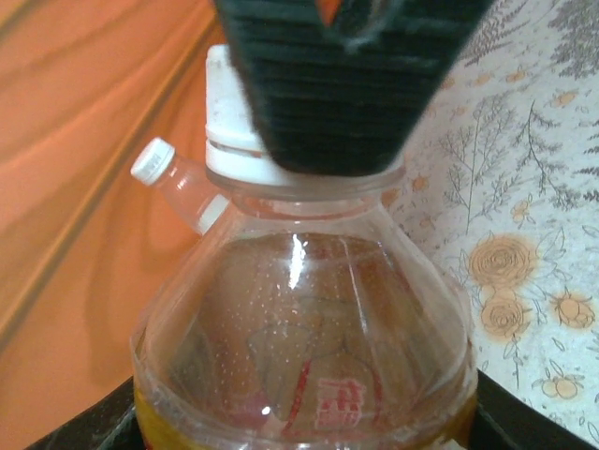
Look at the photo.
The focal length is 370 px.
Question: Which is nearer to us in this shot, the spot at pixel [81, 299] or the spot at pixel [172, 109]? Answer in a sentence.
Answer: Looking at the spot at pixel [81, 299] and the spot at pixel [172, 109], the camera sits closer to the spot at pixel [81, 299].

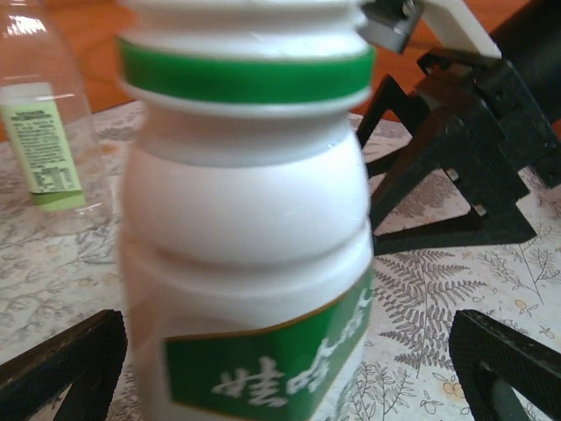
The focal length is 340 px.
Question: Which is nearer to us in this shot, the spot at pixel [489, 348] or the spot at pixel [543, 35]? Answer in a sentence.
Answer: Looking at the spot at pixel [489, 348] and the spot at pixel [543, 35], the camera sits closer to the spot at pixel [489, 348].

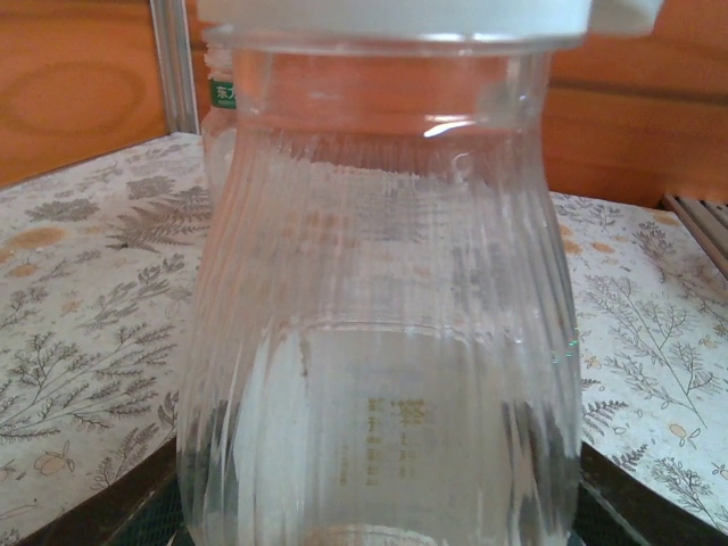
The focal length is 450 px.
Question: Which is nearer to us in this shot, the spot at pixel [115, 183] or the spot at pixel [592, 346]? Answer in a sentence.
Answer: Looking at the spot at pixel [115, 183] and the spot at pixel [592, 346], the camera sits closer to the spot at pixel [592, 346].

